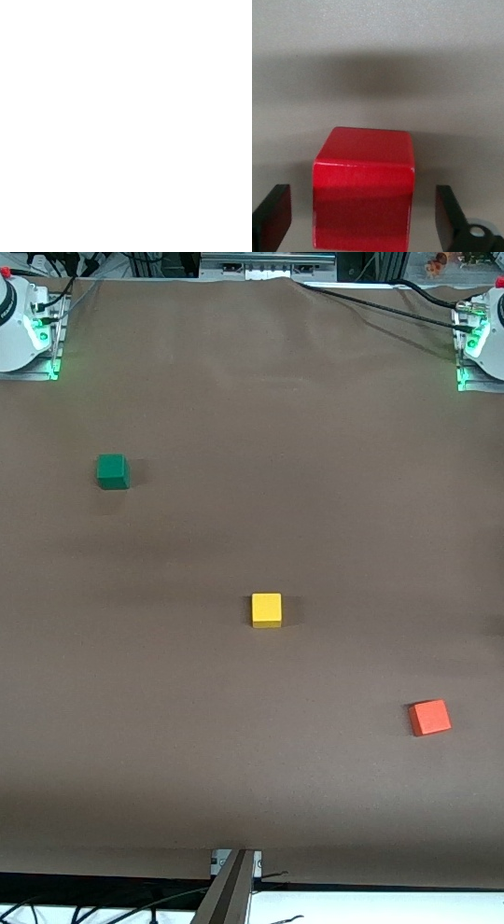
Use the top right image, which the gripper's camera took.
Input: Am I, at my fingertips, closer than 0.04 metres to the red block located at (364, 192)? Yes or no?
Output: yes
